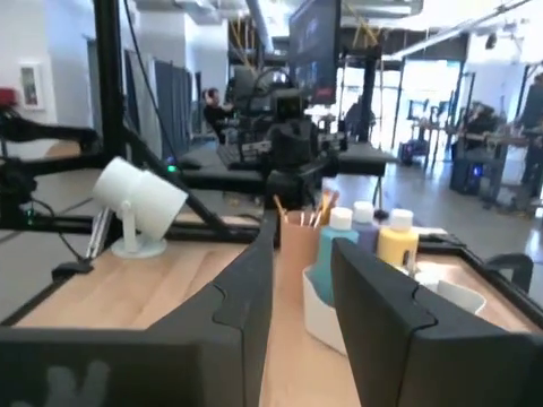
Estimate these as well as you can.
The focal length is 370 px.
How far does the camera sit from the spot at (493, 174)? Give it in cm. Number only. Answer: 452.4
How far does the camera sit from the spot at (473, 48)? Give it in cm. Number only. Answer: 483.3
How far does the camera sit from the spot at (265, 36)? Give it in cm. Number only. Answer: 481.2
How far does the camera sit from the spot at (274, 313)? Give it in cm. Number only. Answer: 52.9
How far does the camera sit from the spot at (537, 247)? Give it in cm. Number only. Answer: 324.9
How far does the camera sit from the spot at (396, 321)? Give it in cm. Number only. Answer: 6.1
